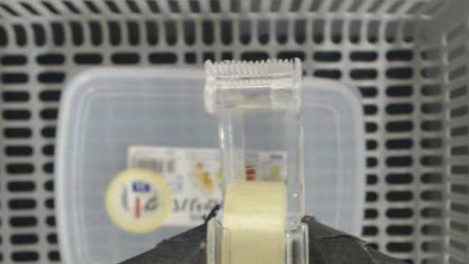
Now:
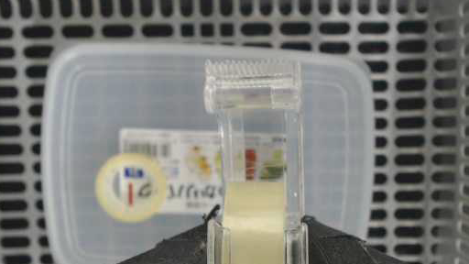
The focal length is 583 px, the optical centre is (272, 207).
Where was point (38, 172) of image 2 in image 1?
[50, 189]
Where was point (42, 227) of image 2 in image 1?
[53, 242]
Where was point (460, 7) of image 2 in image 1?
[443, 37]
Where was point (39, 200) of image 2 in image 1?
[51, 216]
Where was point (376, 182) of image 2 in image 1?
[367, 200]
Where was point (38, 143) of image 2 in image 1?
[50, 162]
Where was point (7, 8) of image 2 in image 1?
[22, 37]
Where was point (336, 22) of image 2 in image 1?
[329, 51]
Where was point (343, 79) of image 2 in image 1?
[335, 101]
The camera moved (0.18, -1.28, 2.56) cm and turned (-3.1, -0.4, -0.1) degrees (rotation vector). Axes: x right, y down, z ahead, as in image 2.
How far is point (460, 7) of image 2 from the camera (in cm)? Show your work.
Match in image 1: (443, 37)
Lens distortion: small
Corrected for the turn = (443, 37) rotated by (3.1, 0.4, 0.1) degrees = (451, 2)
Shift in x = 451 - 460 = -9 px, too small to triangulate
Depth by eye ~ 42.5 cm
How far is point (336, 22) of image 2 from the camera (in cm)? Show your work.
Match in image 1: (329, 51)
Lens distortion: small
Corrected for the turn = (329, 51) rotated by (3.1, 0.4, 0.1) degrees = (334, 17)
Shift in y = 17 - 22 = -5 px, too small to triangulate
Depth by eye ~ 44.9 cm
